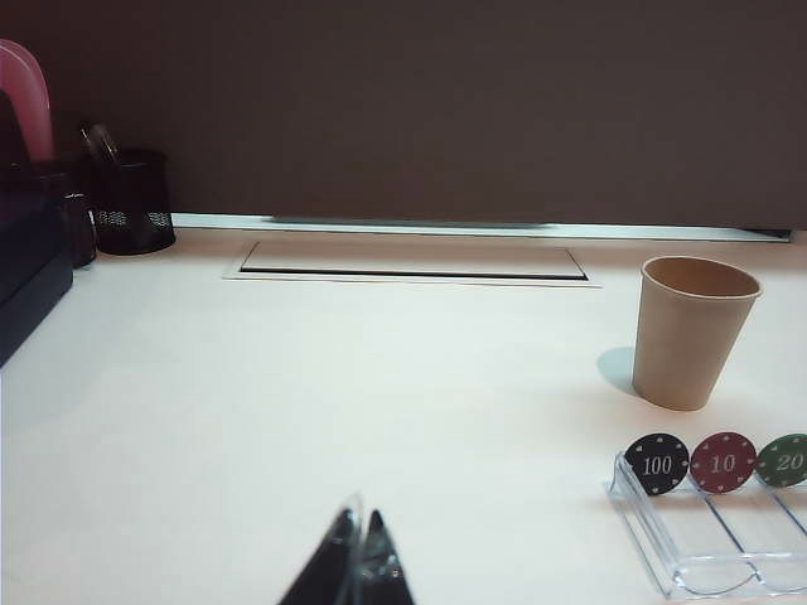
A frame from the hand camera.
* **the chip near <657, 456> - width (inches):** 1.2
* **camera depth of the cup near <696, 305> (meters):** 0.362
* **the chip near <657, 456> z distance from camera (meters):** 0.319
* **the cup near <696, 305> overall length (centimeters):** 10.9
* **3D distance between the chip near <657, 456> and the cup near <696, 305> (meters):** 0.104
